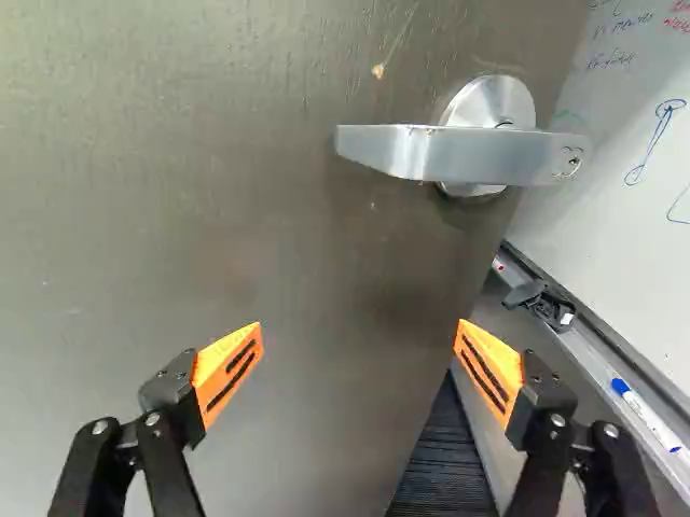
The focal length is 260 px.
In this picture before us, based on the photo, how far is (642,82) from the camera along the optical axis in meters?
0.483

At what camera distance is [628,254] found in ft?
1.606

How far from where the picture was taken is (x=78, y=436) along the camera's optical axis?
9.3 centimetres

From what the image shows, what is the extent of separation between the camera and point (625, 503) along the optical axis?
0.075 m

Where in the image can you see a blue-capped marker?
(647,416)

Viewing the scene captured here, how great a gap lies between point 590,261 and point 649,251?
0.121m

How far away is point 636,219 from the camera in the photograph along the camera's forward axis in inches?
18.91

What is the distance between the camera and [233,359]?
0.484 ft

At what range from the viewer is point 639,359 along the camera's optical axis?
0.432 meters

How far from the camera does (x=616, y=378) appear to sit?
1.414 ft

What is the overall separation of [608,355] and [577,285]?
17.8 cm

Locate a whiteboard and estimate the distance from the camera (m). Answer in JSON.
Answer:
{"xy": [631, 119], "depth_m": 0.506}

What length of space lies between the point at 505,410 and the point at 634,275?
1.893 ft

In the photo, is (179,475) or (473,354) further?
(473,354)

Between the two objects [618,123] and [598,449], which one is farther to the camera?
[618,123]

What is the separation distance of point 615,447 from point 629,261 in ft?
1.945

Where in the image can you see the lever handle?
(465, 153)

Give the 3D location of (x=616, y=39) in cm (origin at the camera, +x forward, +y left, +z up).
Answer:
(54.2, -58.8, 51.6)

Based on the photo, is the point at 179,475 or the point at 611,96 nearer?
the point at 179,475

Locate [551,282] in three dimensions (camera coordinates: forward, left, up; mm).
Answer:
(671, -518, -37)
